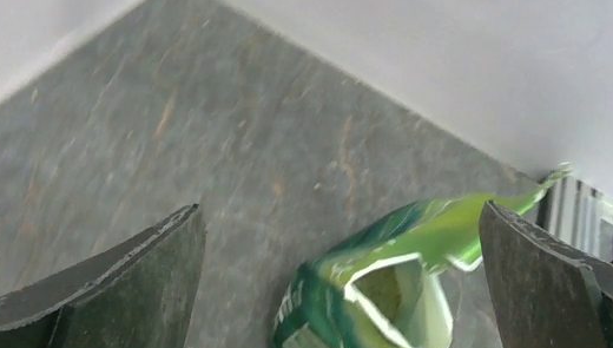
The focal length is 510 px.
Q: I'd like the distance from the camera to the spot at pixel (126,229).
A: That's 59.4 cm.
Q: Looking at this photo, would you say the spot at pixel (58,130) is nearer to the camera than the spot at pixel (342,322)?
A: No
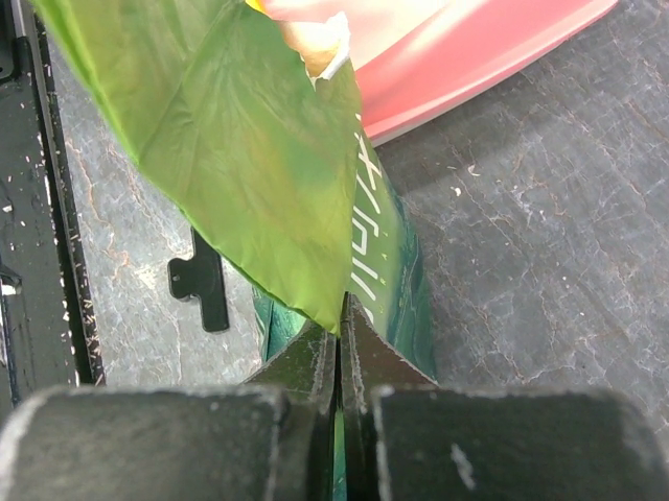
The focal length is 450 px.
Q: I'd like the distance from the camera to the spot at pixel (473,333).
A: That's 37.8 cm.
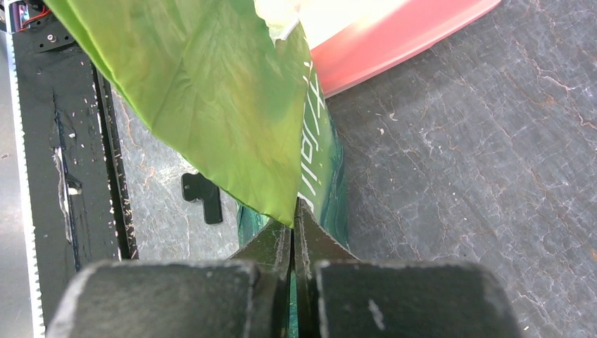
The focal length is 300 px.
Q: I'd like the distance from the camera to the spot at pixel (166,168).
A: That's 41.4 cm.
